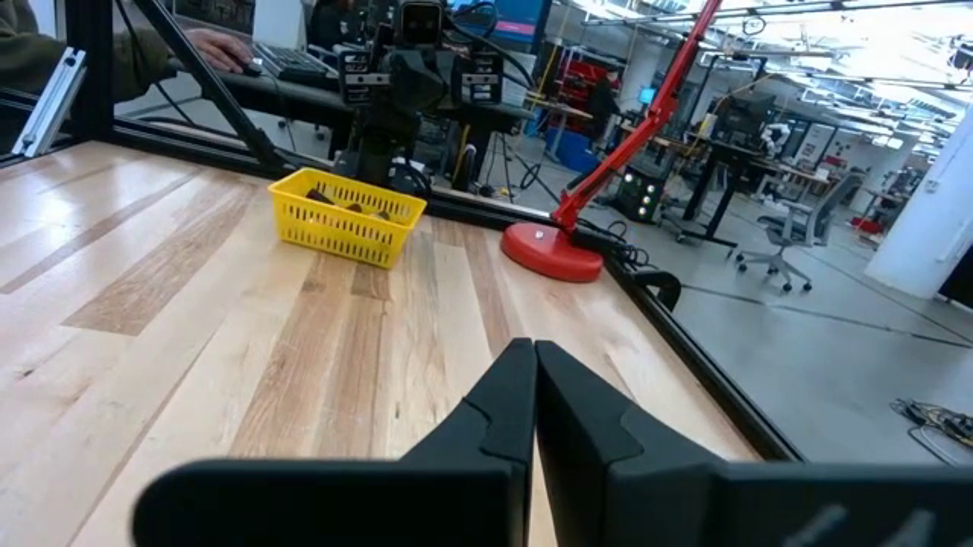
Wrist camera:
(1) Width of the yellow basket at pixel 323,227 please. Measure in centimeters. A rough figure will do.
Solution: 14 cm
